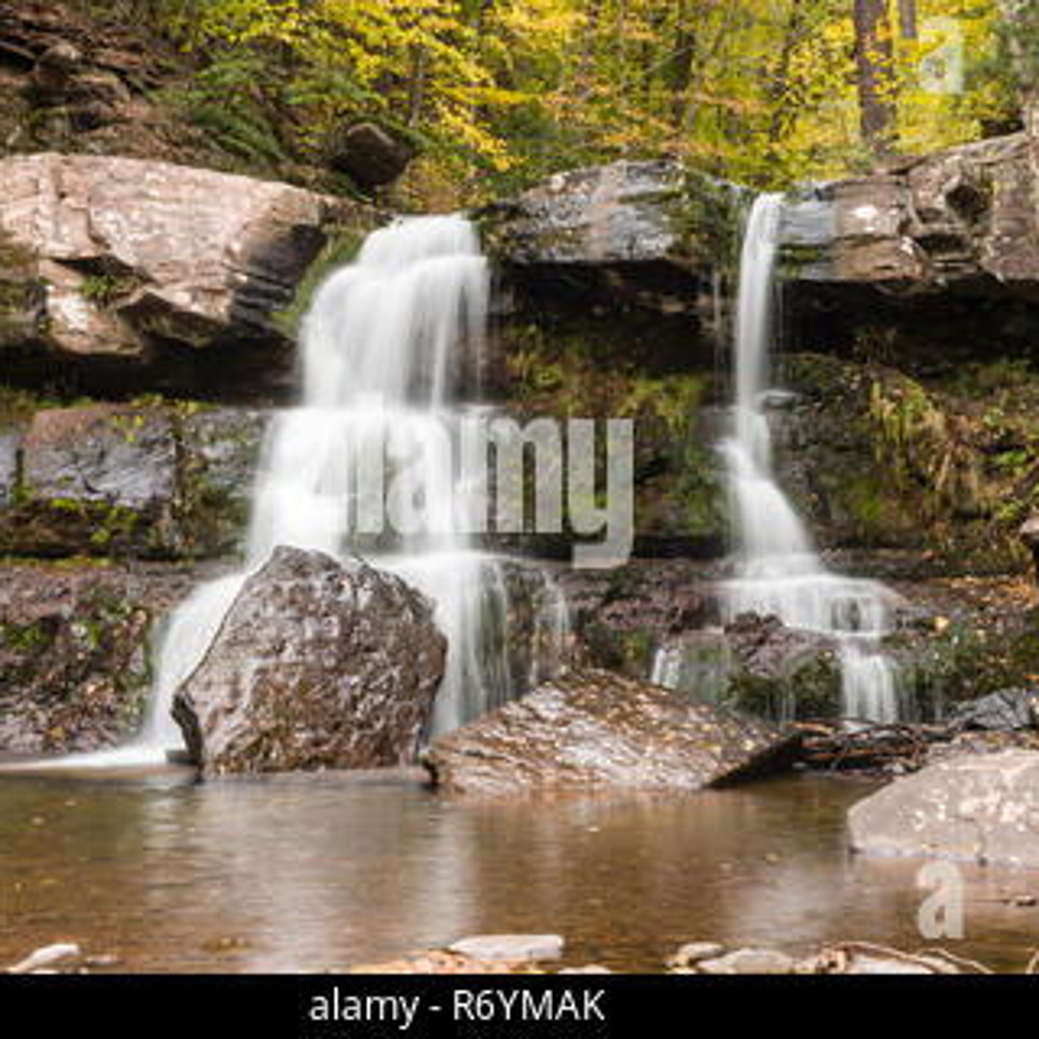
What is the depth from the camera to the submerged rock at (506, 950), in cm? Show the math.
Edges: (447, 948), (565, 948)
Actual size across the view ≈ 33.2 cm
Size in pixels = 565 - 447 = 118 px
Focal length ≈ 1070 px
Depth = focal length × actual size / size in pixels = 1070 × 33.2 / 118 = 301.1 cm
